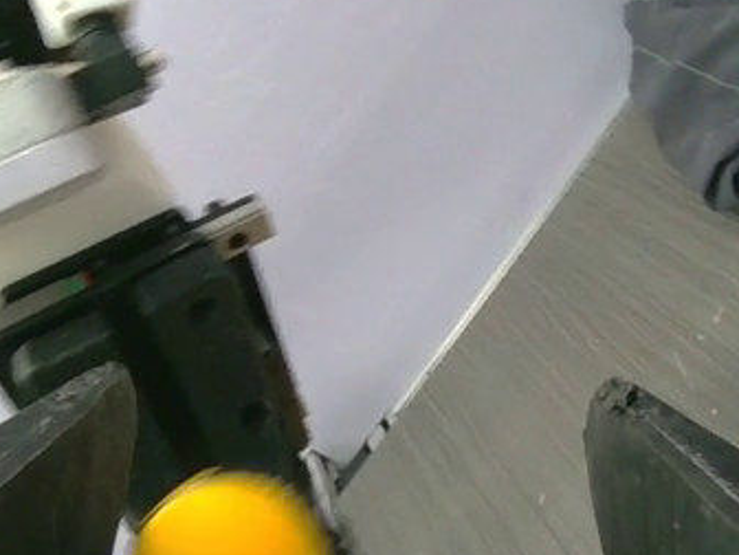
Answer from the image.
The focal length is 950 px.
In camera coordinates, the surface at (434, 3) has a depth of 0.813 m.
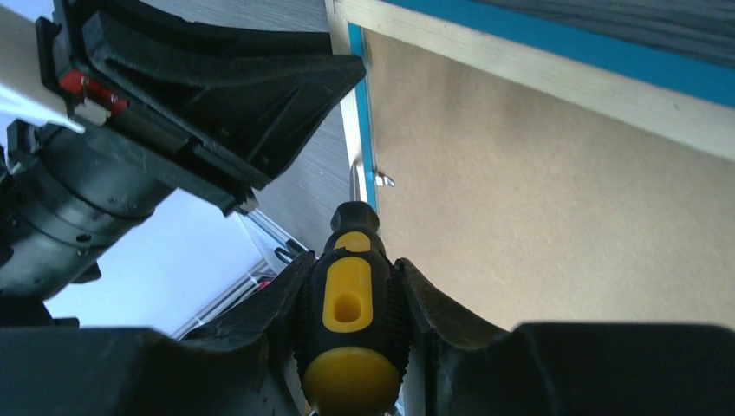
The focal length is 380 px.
In camera coordinates, the surface at (461, 253) has a depth of 0.258 m.
